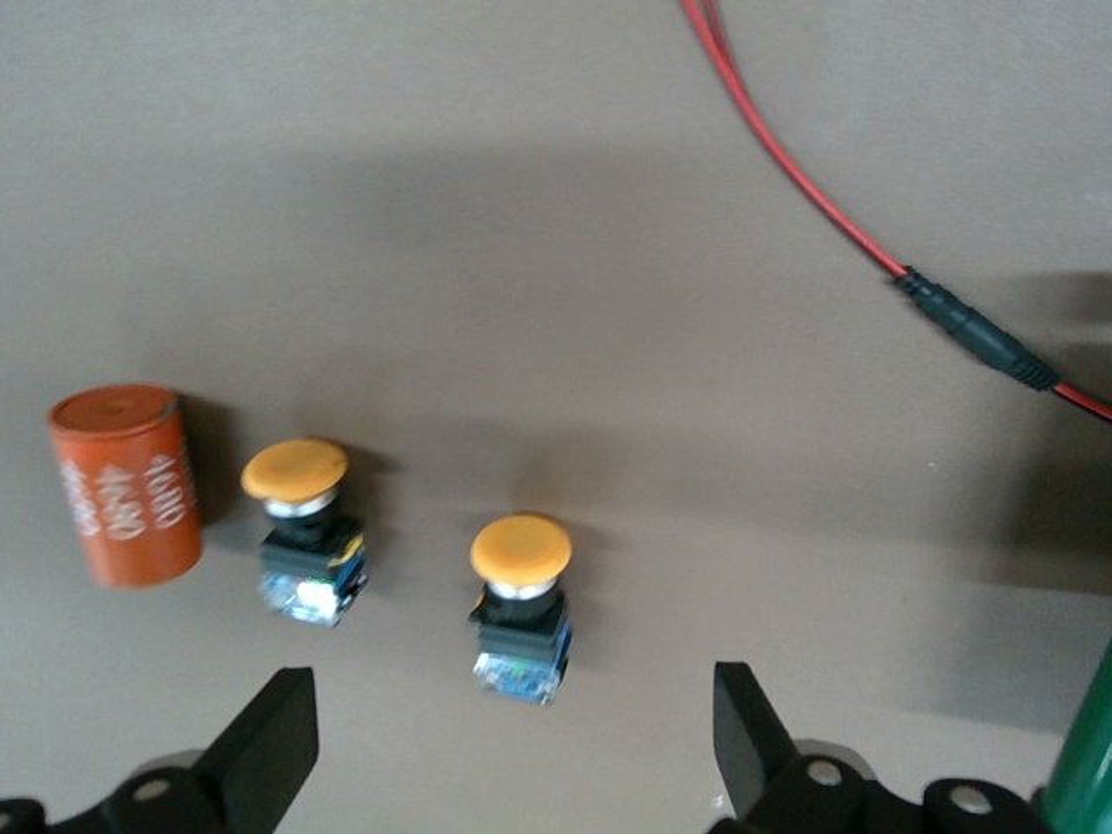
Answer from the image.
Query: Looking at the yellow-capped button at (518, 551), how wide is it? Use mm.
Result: ~39 mm
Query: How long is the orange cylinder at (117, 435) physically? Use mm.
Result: ~89 mm
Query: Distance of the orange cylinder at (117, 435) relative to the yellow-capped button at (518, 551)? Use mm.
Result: ~166 mm
